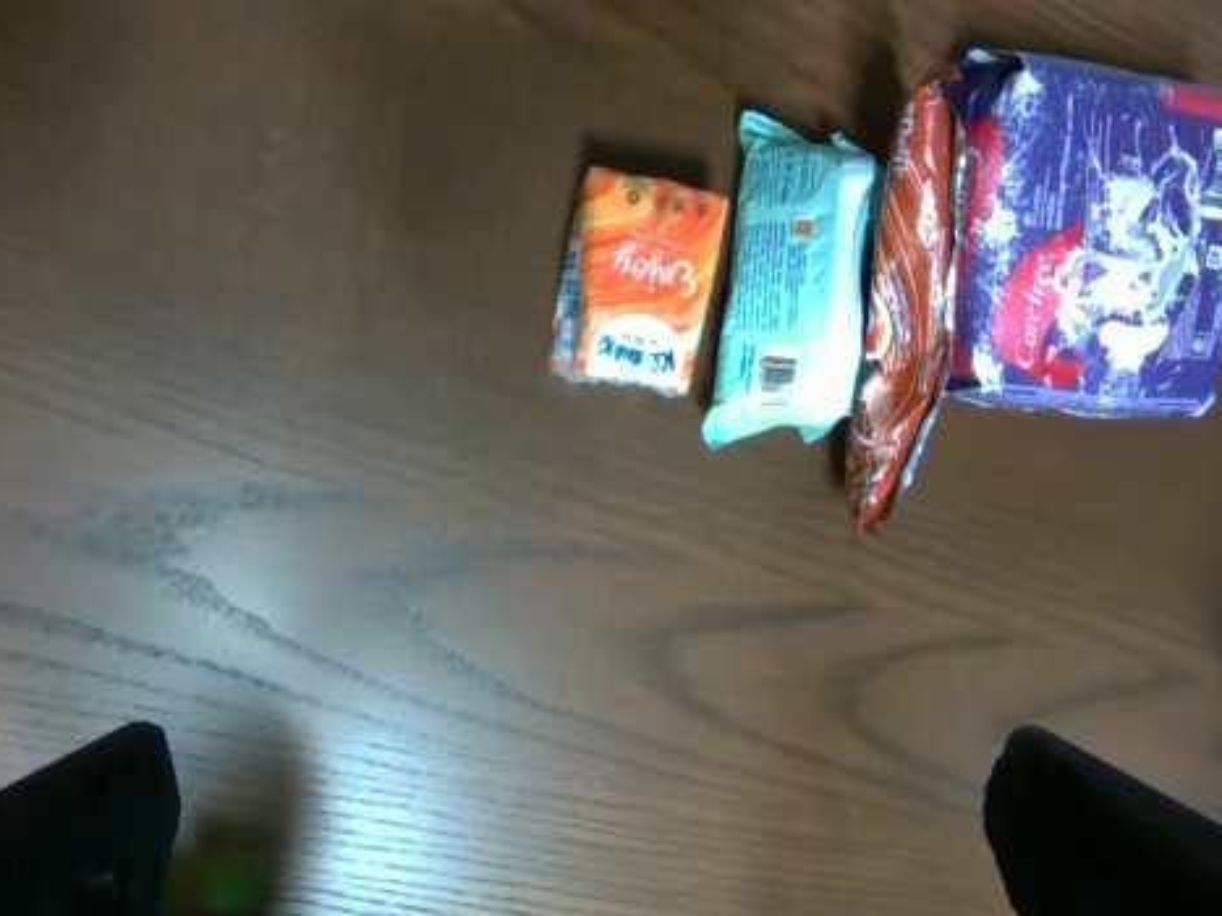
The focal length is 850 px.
Euclidean distance the purple pack seen at [1105, 168] to the orange box seen at [645, 239]:
17.2 centimeters.
breadth of the orange box:
5.3 centimeters.
